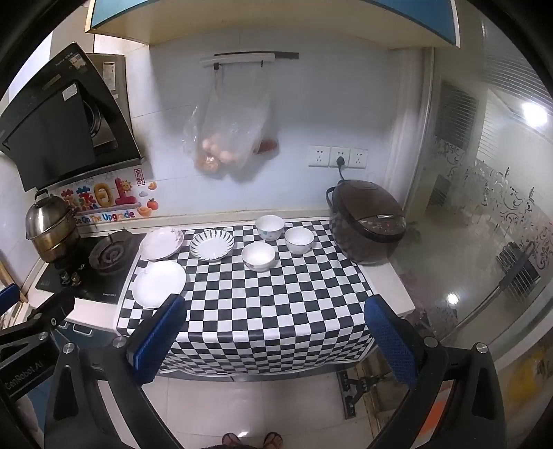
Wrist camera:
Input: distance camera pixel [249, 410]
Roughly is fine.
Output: 89 centimeters
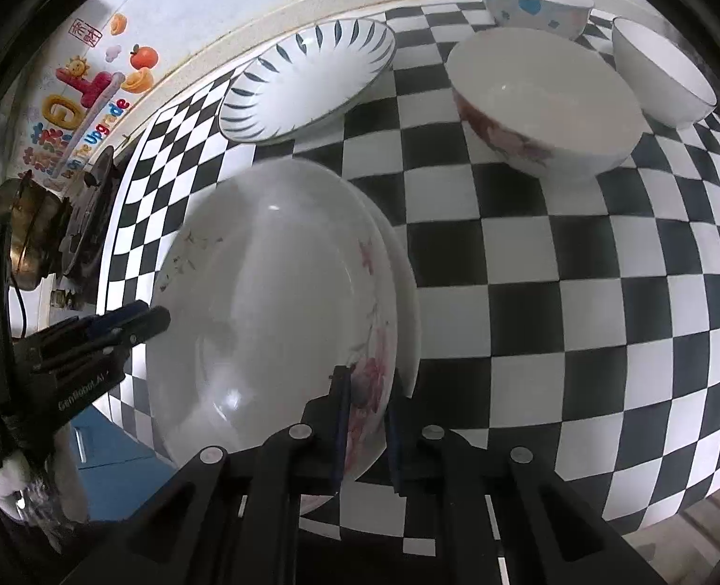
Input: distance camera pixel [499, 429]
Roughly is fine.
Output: 13 centimeters
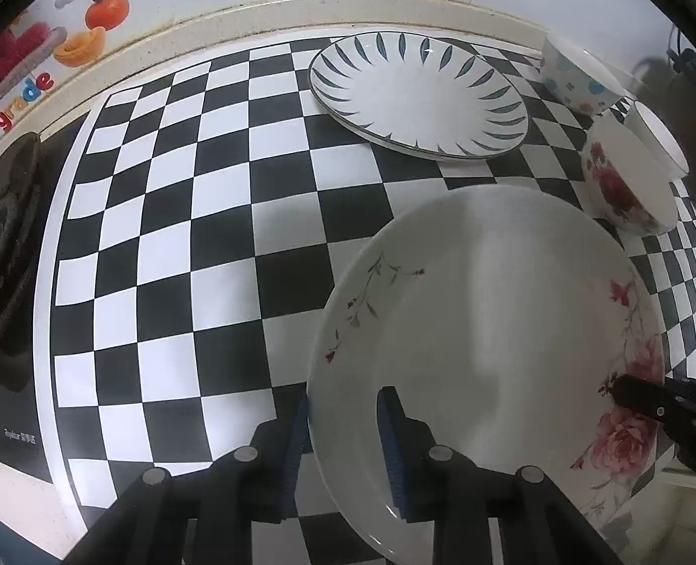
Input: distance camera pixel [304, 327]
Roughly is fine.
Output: 17 centimeters
